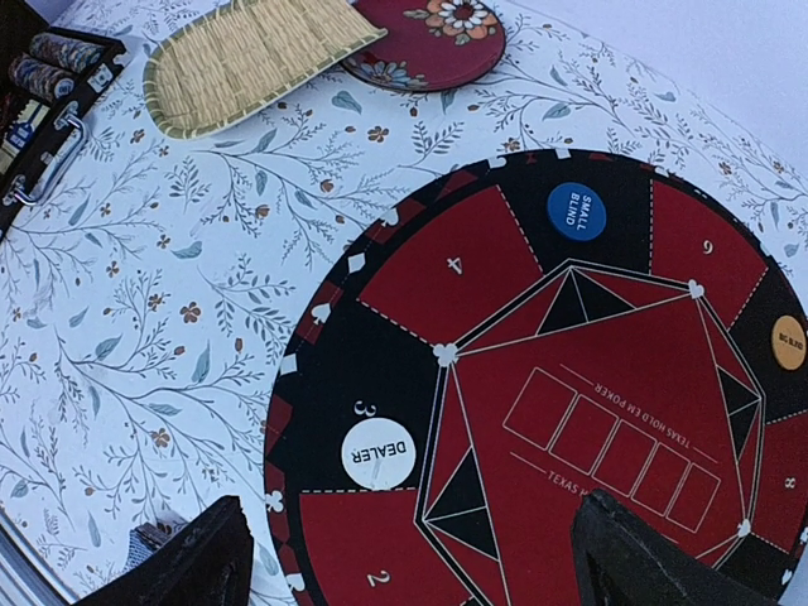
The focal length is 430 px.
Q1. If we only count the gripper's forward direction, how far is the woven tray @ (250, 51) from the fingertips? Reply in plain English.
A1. The gripper's remaining advance to be level with the woven tray @ (250, 51) is 35.1 centimeters.

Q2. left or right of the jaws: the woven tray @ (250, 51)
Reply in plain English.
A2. Measured against the claw, the woven tray @ (250, 51) lies left.

